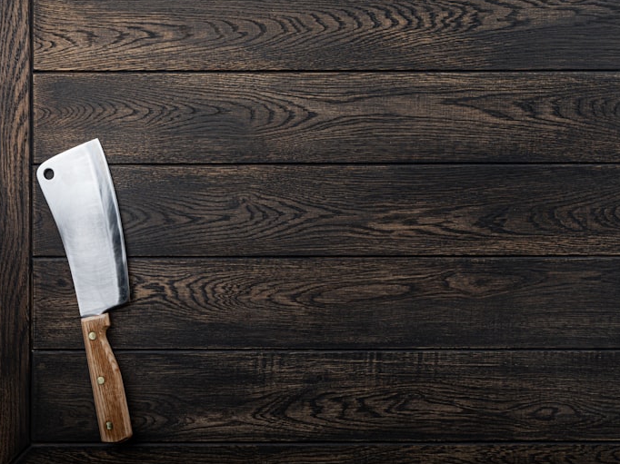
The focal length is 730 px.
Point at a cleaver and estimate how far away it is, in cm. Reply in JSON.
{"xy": [92, 266], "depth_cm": 73.5}
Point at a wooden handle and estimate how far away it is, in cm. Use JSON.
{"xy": [105, 380], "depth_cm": 73.4}
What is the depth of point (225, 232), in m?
0.75
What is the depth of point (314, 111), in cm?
74.7
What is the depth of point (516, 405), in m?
0.75
